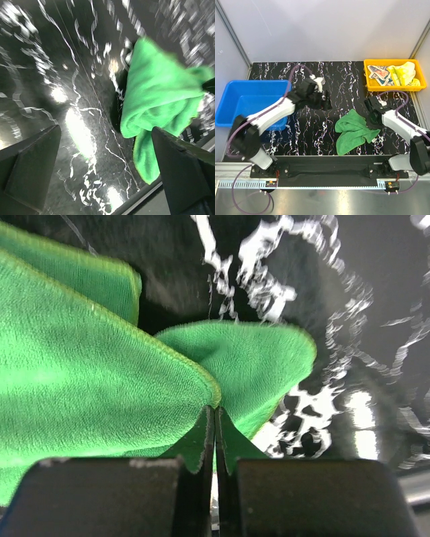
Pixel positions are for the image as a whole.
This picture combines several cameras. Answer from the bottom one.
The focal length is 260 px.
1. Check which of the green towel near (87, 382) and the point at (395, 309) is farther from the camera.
point at (395, 309)
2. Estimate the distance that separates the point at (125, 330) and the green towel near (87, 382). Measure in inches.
1.3
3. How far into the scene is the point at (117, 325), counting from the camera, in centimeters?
13.5
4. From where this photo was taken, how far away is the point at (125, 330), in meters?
0.136
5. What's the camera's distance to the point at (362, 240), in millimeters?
140
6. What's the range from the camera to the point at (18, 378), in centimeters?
13.4
